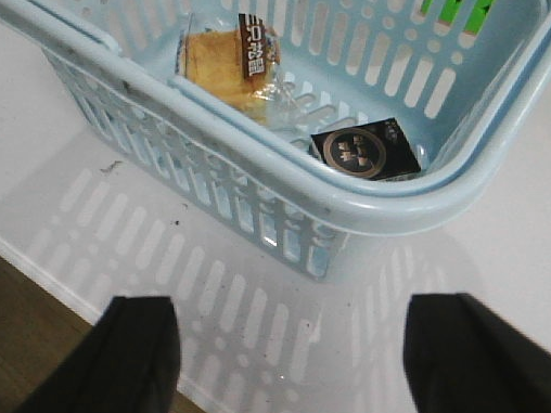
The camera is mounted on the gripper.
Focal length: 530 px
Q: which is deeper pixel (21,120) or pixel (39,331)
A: pixel (39,331)
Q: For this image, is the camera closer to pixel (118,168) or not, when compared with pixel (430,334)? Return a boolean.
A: False
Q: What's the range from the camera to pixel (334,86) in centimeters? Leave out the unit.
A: 47
